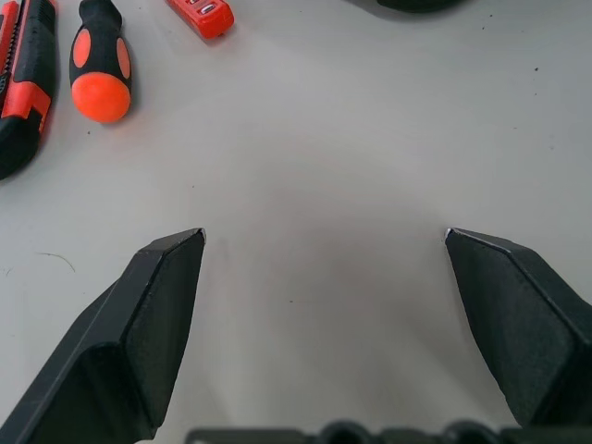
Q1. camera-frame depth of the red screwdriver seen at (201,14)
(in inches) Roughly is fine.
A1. ~6 inches

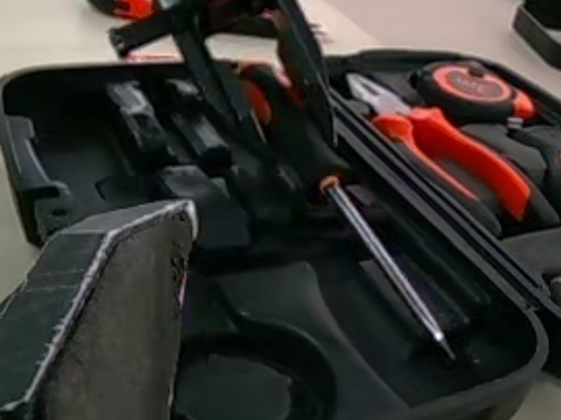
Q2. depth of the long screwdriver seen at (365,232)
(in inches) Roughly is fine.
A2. ~12 inches

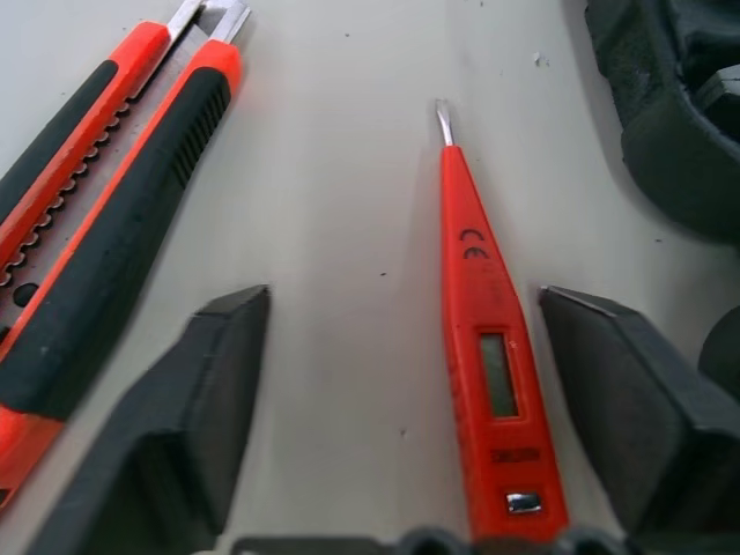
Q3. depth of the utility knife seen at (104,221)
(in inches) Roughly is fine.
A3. ~4 inches

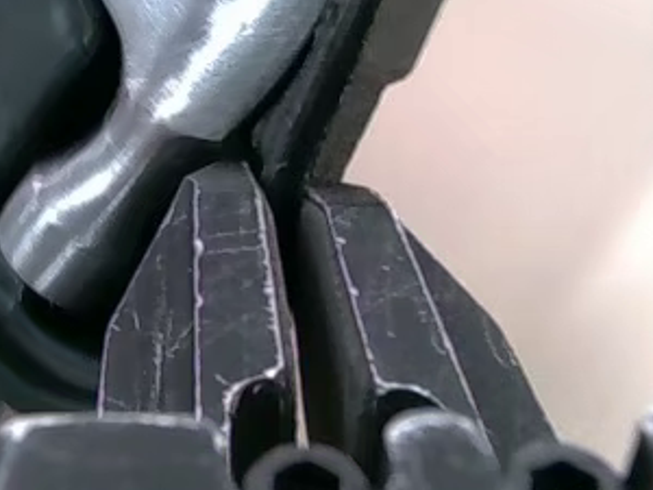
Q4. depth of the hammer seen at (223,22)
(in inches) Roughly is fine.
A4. ~3 inches

